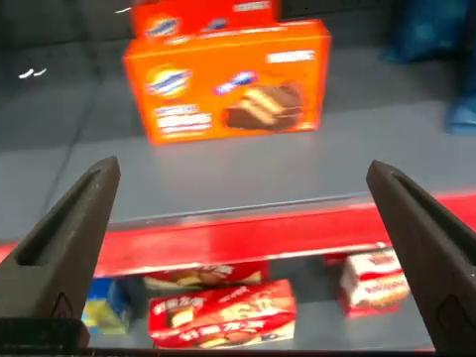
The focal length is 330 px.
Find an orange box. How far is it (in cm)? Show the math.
Pixel: (227, 83)
Edges: (135, 94), (326, 73)
Span in pixels = sqrt((326 - 135)^2 + (94 - 73)^2) = 192 px
Real span: about 18.1 cm
Distance from the camera = focal length * real span / span in pixels = 330 * 18.1 / 192 = 31.1 cm
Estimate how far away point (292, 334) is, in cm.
56.9
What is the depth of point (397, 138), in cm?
32.4
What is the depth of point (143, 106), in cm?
32.4
